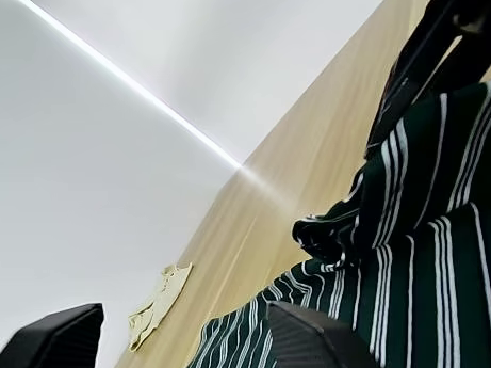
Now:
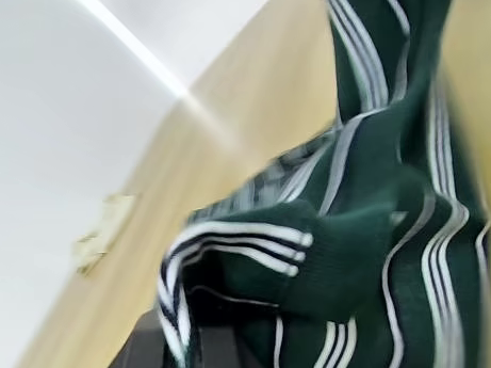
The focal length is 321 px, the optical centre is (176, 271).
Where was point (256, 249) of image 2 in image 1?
moved
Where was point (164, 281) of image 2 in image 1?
moved
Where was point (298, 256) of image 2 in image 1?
moved
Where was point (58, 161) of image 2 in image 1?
[117, 245]
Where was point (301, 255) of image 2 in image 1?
moved
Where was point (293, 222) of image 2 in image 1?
moved
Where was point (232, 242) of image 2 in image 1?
moved
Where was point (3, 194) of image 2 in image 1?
[65, 280]
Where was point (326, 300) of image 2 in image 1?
on the gripper
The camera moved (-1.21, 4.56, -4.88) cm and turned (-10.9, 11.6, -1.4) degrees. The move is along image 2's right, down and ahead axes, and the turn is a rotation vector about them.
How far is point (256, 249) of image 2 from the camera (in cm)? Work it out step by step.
Same point in image 1: it moved, so can't triangulate
Depth ≈ 7.6 cm
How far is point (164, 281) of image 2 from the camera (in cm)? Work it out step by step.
Same point in image 1: it moved, so can't triangulate
Depth ≈ 7.3 cm
